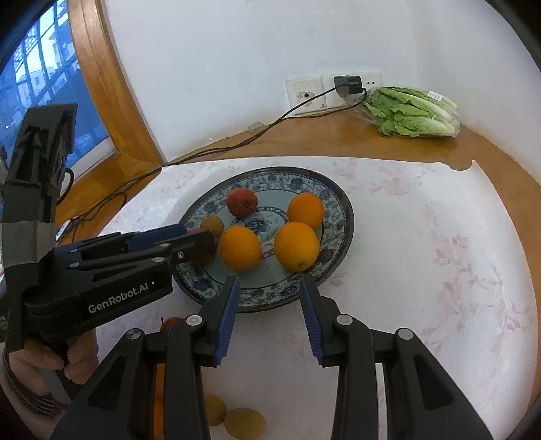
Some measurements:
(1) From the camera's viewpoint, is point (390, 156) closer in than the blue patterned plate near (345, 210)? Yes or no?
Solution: No.
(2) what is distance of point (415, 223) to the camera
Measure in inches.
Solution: 6.4
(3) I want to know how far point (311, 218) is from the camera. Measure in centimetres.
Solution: 16.3
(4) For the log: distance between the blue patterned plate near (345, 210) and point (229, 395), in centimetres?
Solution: 17.4
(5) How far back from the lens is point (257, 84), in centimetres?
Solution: 38.5
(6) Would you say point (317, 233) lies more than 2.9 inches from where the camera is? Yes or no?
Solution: Yes.
